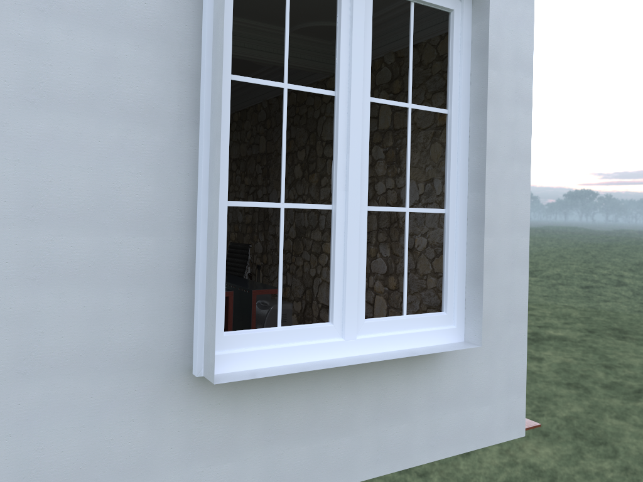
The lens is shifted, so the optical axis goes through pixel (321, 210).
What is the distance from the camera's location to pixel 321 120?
5.78m

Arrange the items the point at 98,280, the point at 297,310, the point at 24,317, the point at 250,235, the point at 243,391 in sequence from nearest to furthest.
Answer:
the point at 24,317 < the point at 98,280 < the point at 243,391 < the point at 297,310 < the point at 250,235

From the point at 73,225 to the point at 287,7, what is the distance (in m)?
1.33

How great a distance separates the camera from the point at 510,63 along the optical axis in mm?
3463

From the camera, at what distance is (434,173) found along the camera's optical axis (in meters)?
4.31

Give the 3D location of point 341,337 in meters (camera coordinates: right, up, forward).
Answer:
(0.10, -0.61, 2.68)

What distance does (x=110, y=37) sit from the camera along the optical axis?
7.34 feet

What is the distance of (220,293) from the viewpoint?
2.36 metres

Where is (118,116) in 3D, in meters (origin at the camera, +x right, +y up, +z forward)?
(-0.82, 0.38, 2.26)

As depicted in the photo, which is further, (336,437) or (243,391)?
(336,437)

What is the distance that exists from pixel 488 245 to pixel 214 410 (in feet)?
6.11

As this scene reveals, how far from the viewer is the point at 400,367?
302 centimetres

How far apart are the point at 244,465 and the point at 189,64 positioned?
71.8 inches

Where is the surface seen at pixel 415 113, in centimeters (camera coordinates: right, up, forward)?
(76, 79, 451)

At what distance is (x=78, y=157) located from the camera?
7.15 feet

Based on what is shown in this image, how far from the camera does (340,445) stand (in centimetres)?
282

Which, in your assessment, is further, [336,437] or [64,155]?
[336,437]

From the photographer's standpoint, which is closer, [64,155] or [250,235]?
[64,155]

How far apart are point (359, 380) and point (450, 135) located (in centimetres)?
140

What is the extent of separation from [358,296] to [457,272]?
66 centimetres

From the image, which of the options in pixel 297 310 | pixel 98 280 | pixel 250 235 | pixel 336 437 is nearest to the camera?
pixel 98 280

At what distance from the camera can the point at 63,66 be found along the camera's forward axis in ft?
7.05

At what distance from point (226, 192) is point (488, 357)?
199 centimetres
